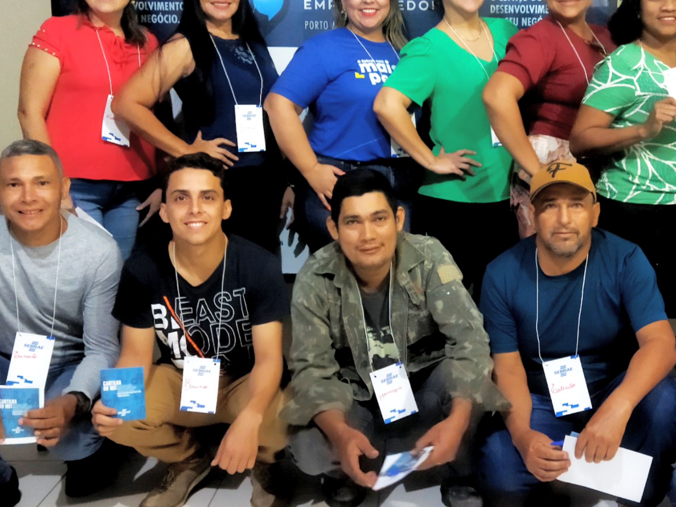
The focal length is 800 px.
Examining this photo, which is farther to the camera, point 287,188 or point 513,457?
point 287,188

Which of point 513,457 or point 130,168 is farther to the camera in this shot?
point 130,168

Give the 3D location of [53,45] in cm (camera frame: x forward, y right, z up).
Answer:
(296, -99, 74)

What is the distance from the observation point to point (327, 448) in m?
2.35

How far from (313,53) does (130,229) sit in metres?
0.94

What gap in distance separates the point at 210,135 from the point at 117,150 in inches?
13.1

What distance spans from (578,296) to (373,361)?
639 mm

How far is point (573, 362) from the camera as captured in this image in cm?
219

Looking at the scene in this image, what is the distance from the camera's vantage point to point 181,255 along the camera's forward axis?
255 centimetres

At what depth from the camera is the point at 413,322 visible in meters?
2.38

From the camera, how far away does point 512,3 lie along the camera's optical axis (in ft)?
10.4

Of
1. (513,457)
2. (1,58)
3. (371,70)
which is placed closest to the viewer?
(513,457)

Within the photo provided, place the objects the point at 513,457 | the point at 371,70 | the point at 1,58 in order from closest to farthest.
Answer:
the point at 513,457 → the point at 371,70 → the point at 1,58

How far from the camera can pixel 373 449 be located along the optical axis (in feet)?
7.13

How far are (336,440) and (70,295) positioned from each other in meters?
0.99

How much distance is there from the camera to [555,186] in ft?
7.16

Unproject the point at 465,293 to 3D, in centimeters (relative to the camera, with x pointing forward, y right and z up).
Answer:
(232, 38, -12)

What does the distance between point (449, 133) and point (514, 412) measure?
1.03 metres

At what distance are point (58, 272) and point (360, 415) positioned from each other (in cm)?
103

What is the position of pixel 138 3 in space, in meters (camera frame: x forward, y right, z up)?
(3.36, -0.80, 1.02)

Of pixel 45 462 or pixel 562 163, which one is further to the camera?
pixel 45 462

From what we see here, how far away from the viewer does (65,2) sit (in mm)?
3381

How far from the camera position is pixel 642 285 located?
2.21 metres
